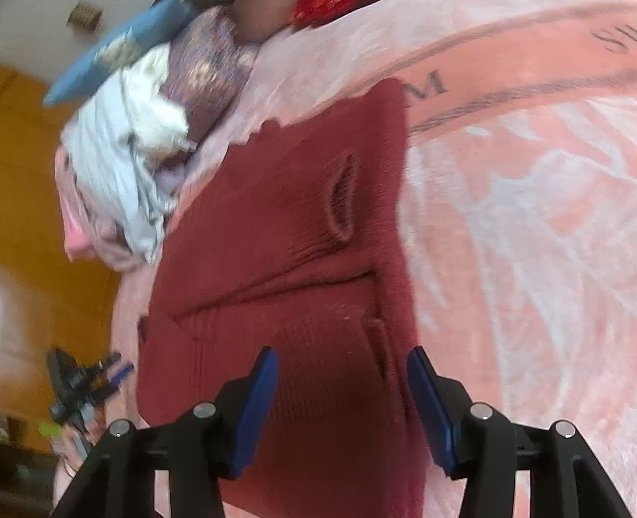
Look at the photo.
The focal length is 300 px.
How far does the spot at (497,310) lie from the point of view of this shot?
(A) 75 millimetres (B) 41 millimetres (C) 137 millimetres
C

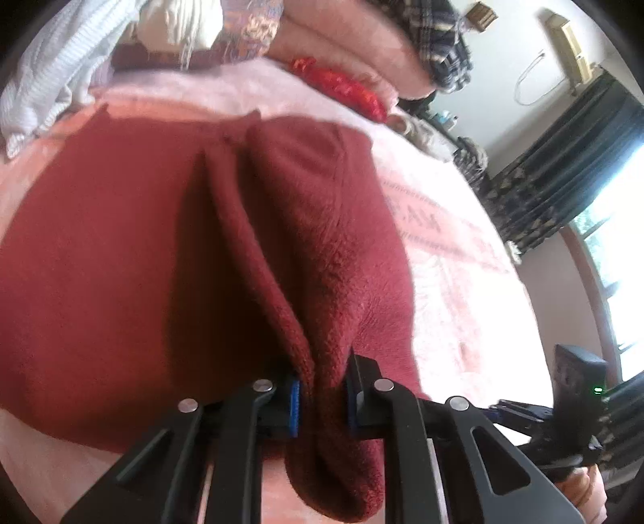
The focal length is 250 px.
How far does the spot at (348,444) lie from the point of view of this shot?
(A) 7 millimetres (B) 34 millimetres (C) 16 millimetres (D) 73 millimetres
D

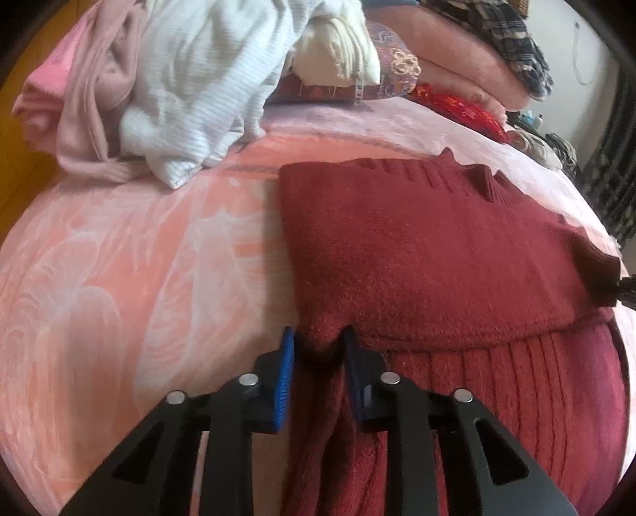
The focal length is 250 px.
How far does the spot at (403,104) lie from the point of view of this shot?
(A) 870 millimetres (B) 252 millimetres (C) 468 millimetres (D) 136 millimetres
C

